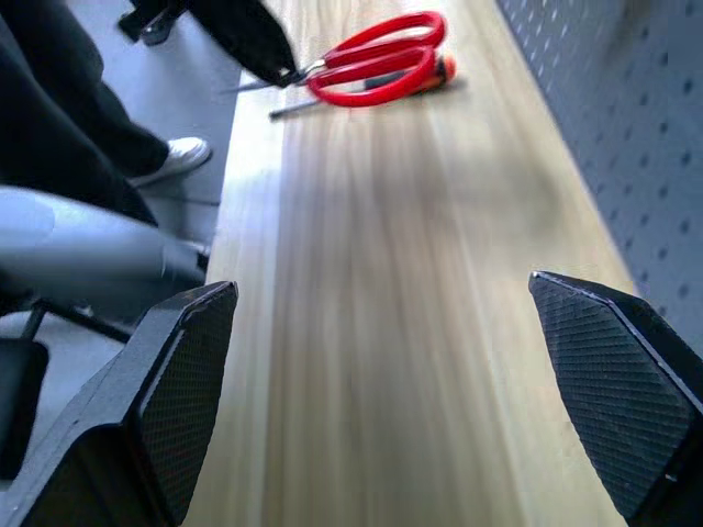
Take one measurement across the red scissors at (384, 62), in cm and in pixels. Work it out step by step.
True size ≈ 9.9 cm
Edge pixels: (312, 91), (441, 40)
Apparent size = sqrt((441 - 312)^2 + (91 - 40)^2) = 139 px
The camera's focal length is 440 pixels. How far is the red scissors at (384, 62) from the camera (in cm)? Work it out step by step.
Distance from the camera = focal length * true size / apparent size = 440 * 9.9 / 139 = 31.3 cm
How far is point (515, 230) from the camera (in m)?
0.314
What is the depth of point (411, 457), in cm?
24.0
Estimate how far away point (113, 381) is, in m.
0.062
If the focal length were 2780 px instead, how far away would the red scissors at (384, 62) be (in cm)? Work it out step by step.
Distance from the camera = focal length * true size / apparent size = 2780 * 9.9 / 139 = 198.0 cm
